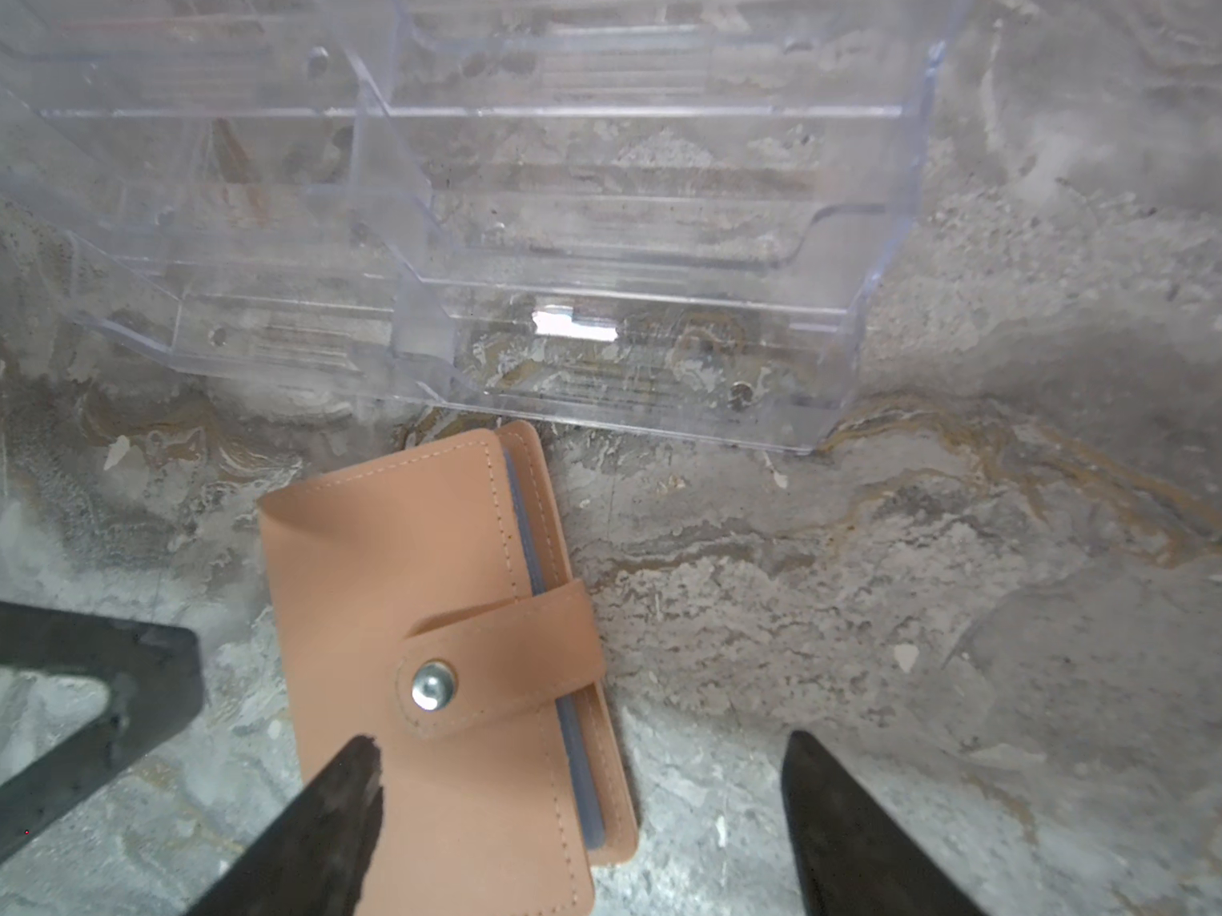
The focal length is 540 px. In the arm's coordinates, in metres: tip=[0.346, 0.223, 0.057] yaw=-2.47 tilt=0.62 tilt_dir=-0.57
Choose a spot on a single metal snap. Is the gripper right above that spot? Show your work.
Single metal snap: pixel (432, 684)
Going straight down, the gripper lands at: (627, 691)
Offset right in the image ≈ -0.040 m
Offset up in the image ≈ 0.005 m
Image right, in the arm's axes = (cos(yaw), sin(yaw)) = (cos(-2.47), sin(-2.47)) = (-0.783, -0.622)
Image up, in the arm's axes = (-sin(yaw), cos(yaw)) = (0.622, -0.783)
Move = offset right * image right + offset up * image up = -0.040 * (-0.783, -0.622) + 0.005 * (0.622, -0.783) = (0.034, 0.021) m
Goal = tip + move = (0.346, 0.223) + (0.034, 0.021) = (0.380, 0.244) m
Length of the move = sqrt(0.034^2 + 0.021^2) = 0.040 m
Lined up (within 0.02 m)? 0.040 >= 0.02, so no
